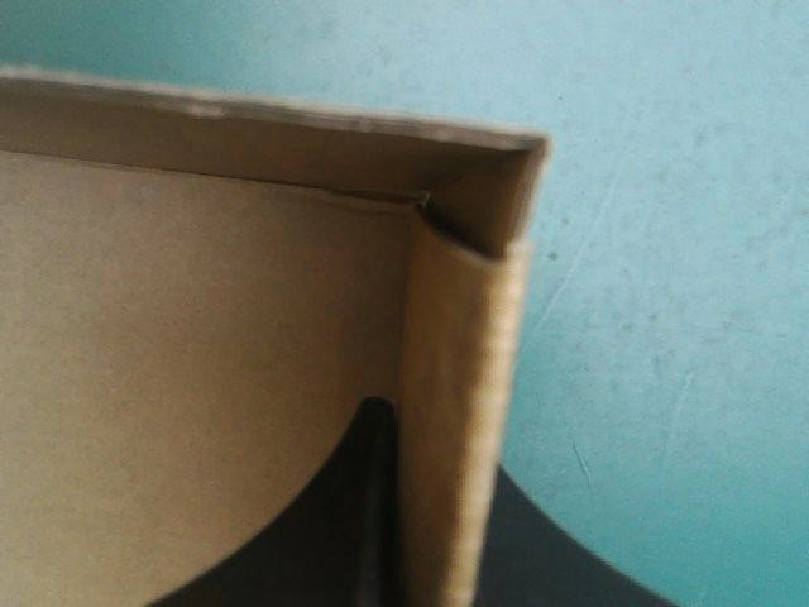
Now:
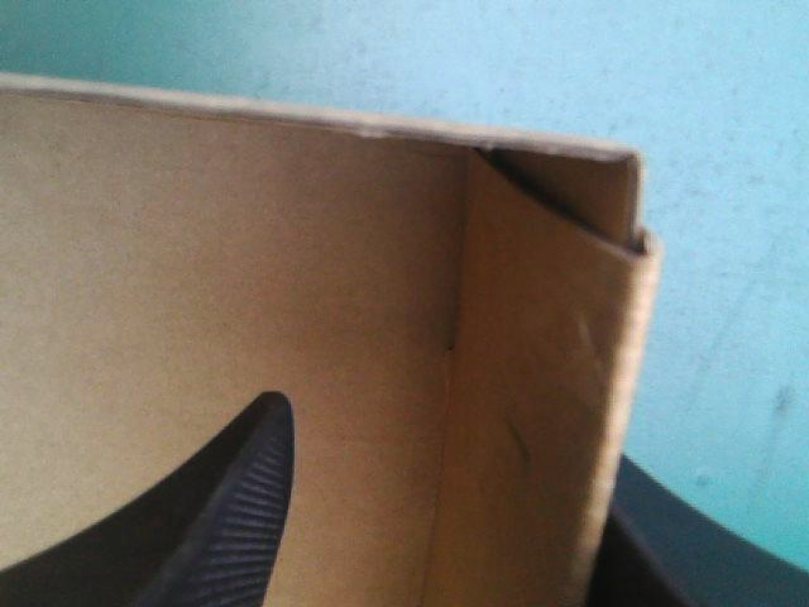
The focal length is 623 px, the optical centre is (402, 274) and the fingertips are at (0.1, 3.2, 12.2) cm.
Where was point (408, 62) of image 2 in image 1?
[445, 71]
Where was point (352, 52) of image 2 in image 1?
[373, 62]
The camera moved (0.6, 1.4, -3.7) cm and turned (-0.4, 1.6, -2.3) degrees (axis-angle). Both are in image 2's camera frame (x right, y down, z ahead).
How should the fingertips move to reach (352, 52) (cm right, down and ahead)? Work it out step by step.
Match in image 1: (373, 62)
Lens distortion: small
With the camera's turn undone = (373, 62) rotated by (0.4, -1.6, 2.3) degrees = (364, 55)
Parallax in x = 364 - 352 = 12 px
Pixels from centre = 364 - 402 = -38 px
Depth = (focal length · move right - pixels from centre · move ahead) / parallax = (623 · 0.6 - (-38) · (-3.7)) / 12 = (373.8 - 140.6) / 12 = 233.2 / 12 = 19.4 cm
Right of the camera = (x - centre x) · depth / focal length = (352 - 402) · 19.4 / 623 = -1.6 cm
Down from the camera = (y - centre y) · depth / focal length = (52 - 274) · 19.4 / 623 = -6.9 cm
From the fingertips = (right, down, depth) - fingertips = (-1.6, -6.9, 19.4) - (0.1, 3.2, 12.2) = (-1.7, -10.1, 7.2) cm
Is that point where the fingertips would close? no
